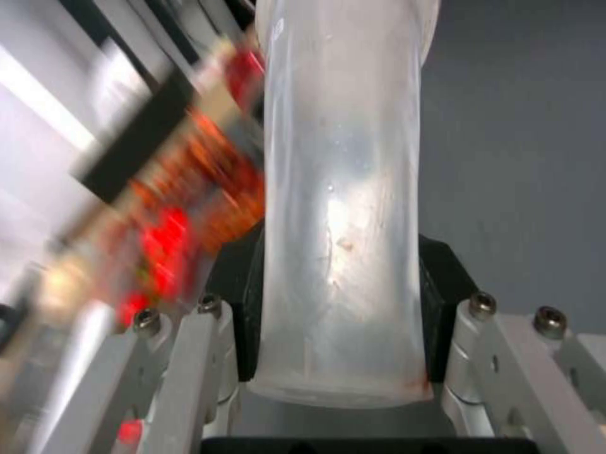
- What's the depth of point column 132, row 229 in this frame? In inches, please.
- 14.8 in or so.
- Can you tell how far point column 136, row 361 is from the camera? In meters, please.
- It's roughly 0.077 m from the lens.
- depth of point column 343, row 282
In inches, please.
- About 3.7 in.
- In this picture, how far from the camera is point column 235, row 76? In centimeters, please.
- Looks like 36.1 cm.
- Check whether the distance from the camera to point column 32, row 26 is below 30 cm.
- Nope
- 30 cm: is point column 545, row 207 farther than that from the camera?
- Nope
